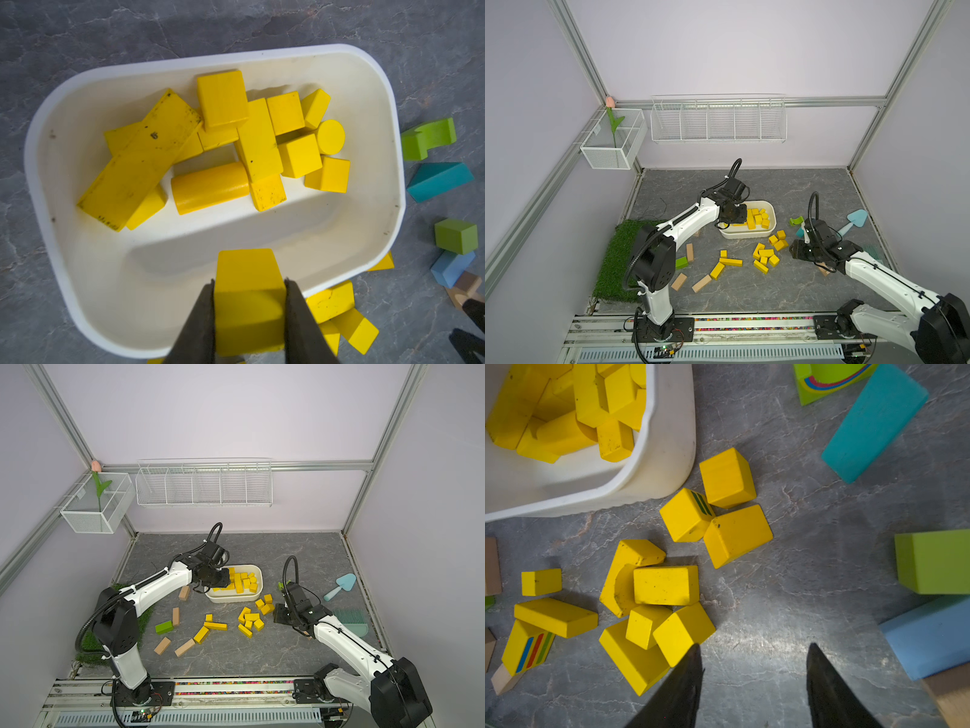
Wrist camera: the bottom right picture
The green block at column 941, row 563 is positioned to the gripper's right.
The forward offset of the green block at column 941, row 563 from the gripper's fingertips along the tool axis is 0.027 m.
